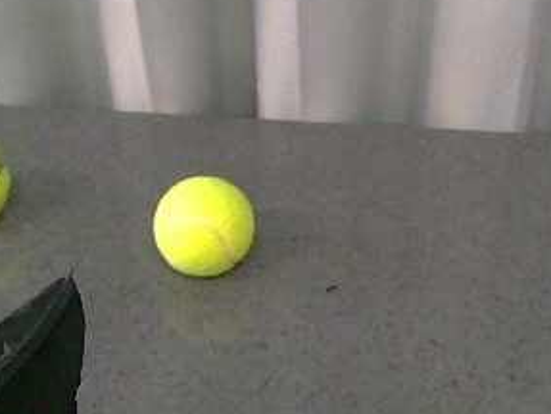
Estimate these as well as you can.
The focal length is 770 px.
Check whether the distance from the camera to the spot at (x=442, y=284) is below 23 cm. no
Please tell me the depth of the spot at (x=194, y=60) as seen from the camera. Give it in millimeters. 709 mm
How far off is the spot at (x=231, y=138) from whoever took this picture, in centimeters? 68.7 cm
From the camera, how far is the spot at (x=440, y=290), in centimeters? 52.0 cm
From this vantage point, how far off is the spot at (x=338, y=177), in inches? 25.0 in
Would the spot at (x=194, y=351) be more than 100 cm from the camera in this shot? no
